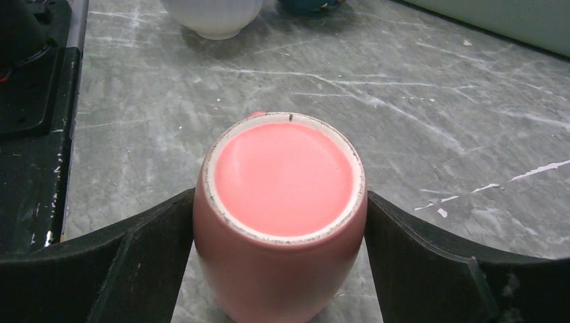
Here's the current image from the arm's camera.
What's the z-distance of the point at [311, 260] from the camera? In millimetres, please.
95
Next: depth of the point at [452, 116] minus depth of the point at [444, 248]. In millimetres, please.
204
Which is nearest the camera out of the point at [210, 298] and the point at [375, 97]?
point at [210, 298]
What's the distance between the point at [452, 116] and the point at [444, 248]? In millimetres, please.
244
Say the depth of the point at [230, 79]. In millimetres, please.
285
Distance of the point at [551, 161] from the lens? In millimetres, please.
257
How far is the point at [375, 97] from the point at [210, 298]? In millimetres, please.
226
